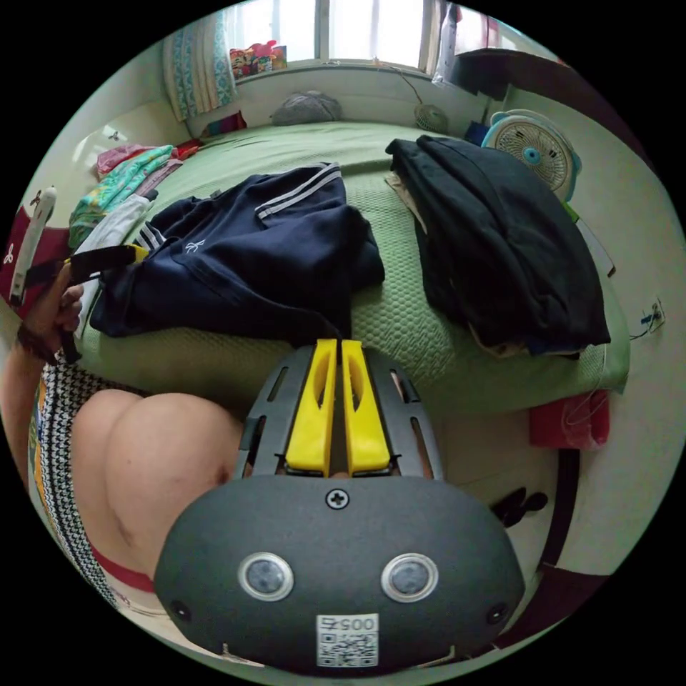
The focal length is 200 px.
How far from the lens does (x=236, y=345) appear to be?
0.539 ft

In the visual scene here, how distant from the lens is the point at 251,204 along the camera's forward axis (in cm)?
22.8

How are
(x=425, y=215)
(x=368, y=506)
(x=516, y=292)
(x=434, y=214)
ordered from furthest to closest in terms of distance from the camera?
(x=425, y=215), (x=434, y=214), (x=516, y=292), (x=368, y=506)

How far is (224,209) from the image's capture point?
230 millimetres

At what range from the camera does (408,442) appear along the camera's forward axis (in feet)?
0.21

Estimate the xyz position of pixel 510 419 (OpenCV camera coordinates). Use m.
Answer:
(0.621, 0.274, 0.570)

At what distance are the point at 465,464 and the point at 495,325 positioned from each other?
64.1cm

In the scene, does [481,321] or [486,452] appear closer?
[481,321]

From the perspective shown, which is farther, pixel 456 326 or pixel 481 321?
pixel 456 326

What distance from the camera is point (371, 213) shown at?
0.793 ft

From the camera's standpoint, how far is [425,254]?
193mm

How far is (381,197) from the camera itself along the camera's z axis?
0.25 m

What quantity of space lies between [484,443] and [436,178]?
0.75m

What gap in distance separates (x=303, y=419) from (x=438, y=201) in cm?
20.0

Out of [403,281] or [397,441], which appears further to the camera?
[403,281]

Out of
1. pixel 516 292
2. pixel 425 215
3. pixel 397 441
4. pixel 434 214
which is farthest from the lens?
pixel 425 215

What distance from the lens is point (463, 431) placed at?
562 millimetres

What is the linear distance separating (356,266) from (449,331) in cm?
10.6

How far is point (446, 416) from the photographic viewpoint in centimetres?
20.5

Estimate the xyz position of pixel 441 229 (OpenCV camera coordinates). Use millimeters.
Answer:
(84, -102, 145)

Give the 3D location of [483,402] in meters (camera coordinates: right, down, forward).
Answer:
(0.159, 0.065, 0.194)

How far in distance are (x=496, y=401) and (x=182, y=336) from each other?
0.36m
